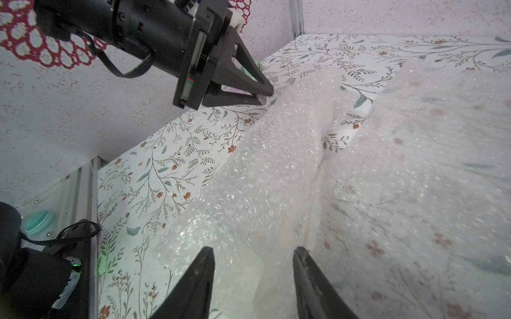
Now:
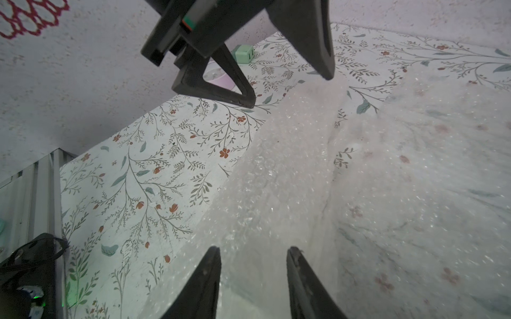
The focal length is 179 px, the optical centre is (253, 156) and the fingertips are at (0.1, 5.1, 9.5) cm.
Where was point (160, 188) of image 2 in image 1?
[177, 180]
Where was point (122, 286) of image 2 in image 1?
[141, 258]
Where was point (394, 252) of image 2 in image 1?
[385, 221]
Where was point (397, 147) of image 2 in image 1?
[391, 132]
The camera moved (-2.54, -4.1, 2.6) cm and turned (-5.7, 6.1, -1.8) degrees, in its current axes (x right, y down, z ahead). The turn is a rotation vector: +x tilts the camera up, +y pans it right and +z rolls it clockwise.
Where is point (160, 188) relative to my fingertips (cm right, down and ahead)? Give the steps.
In image 1: (177, 180)
Lens distortion: small
Without the rotation = (177, 180) rotated by (5.7, -6.1, 1.8) degrees = (154, 160)
Parallax in y = 160 - 188 = -28 px
Pixels from centre = 160 - 156 = 4 px
Depth = (focal length × move down - pixels from centre × move ahead) / parallax = (179 × (-4.1) - 4 × 2.6) / (-28) = (-733.9 - 10.4) / (-28) = -744.3 / (-28) = 26.6 cm
Right of the camera ≈ -13.7 cm
Down from the camera ≈ 4.4 cm
Offset = (right, down, depth) - fingertips = (-13.7, 4.4, 26.6) - (0.1, 5.1, 9.5) = (-13.8, -0.7, 17.1) cm
Between the fingers? no
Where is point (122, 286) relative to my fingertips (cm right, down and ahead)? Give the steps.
In image 1: (141, 258)
Lens distortion: small
Without the rotation = (141, 258) rotated by (5.7, -6.1, 1.8) degrees = (116, 238)
Parallax in y = 238 - 286 = -48 px
Pixels from centre = 238 - 156 = 82 px
Depth = (focal length × move down - pixels from centre × move ahead) / parallax = (179 × (-4.1) - 82 × 2.6) / (-48) = (-733.9 - 213.2) / (-48) = -947.1 / (-48) = 19.7 cm
Right of the camera ≈ -14.5 cm
Down from the camera ≈ 13.4 cm
Offset = (right, down, depth) - fingertips = (-14.5, 13.4, 19.7) - (0.1, 5.1, 9.5) = (-14.6, 8.3, 10.2) cm
Between the fingers? no
